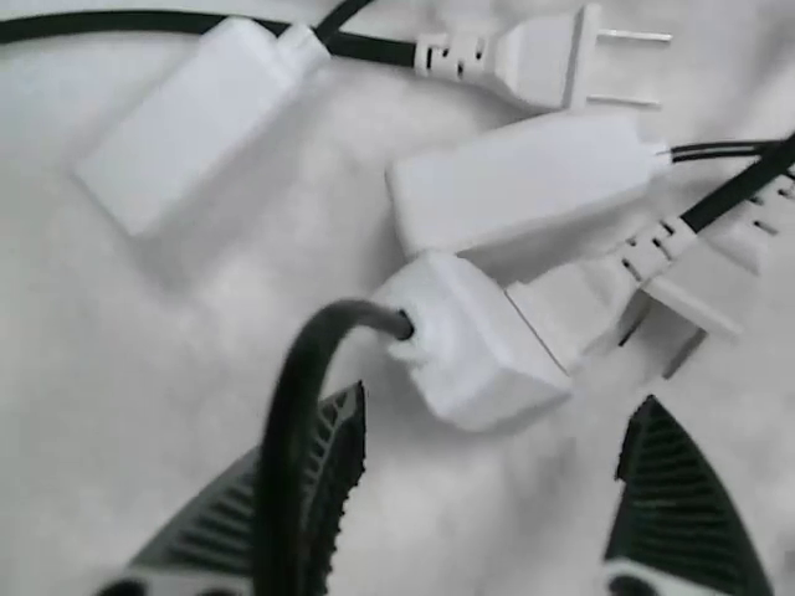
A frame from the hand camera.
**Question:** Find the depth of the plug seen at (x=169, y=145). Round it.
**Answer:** 11cm

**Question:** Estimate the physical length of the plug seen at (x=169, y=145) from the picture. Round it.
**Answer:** 5cm

